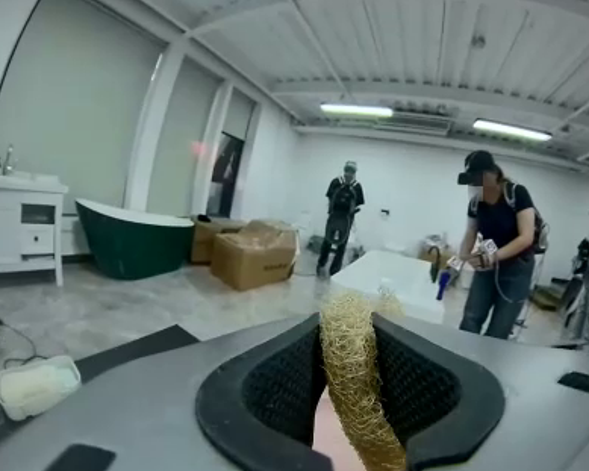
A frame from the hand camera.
the surface at (498, 294) / the surface at (214, 294) distance - 7.4 ft
depth reading for the surface at (397, 58) - 6.7 ft
further back: the surface at (320, 176) or the surface at (218, 223) - the surface at (320, 176)
